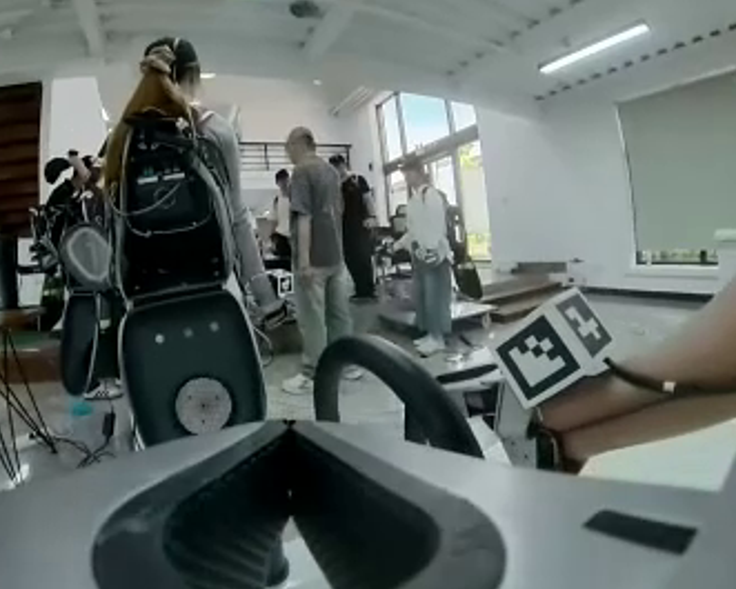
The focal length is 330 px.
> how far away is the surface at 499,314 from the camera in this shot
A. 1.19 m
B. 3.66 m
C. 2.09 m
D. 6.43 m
B. 3.66 m
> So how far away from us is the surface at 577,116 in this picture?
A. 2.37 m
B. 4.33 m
B. 4.33 m
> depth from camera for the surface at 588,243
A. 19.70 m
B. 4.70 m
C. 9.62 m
B. 4.70 m
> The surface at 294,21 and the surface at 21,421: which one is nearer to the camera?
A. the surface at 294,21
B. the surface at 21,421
B. the surface at 21,421
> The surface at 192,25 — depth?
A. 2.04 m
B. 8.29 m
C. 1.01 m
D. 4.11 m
A. 2.04 m
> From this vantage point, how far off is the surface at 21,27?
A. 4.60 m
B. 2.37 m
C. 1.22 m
C. 1.22 m
